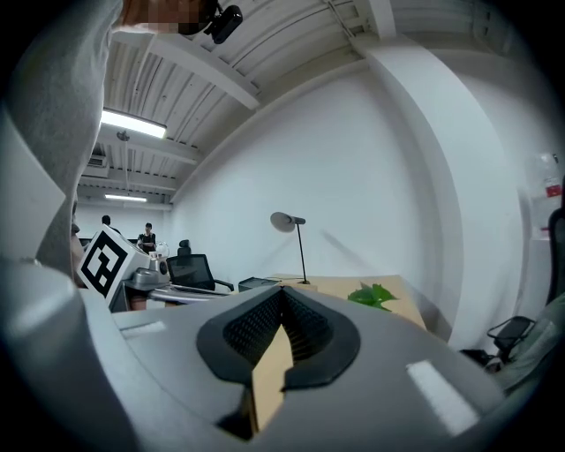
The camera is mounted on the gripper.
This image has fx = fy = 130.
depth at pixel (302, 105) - 109.3 centimeters
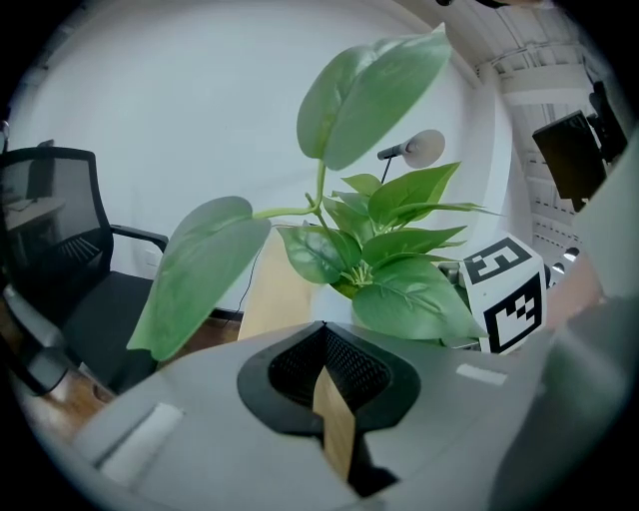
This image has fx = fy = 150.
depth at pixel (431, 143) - 35.9 centimeters
